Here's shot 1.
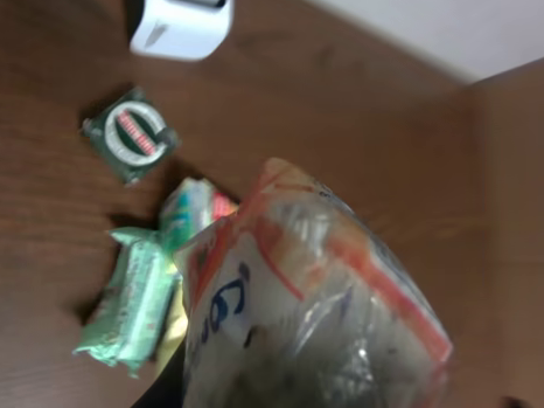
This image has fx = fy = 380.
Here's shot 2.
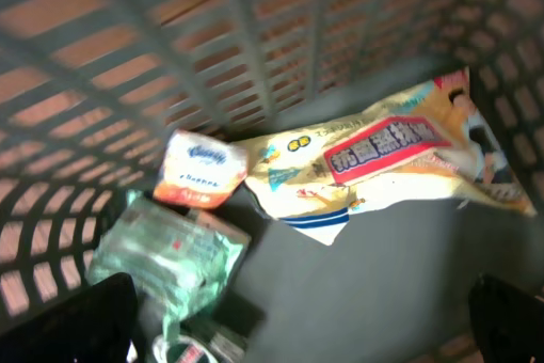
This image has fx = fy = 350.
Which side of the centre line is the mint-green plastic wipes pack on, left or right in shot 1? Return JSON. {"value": "left"}
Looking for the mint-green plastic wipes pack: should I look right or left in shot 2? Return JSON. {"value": "left"}
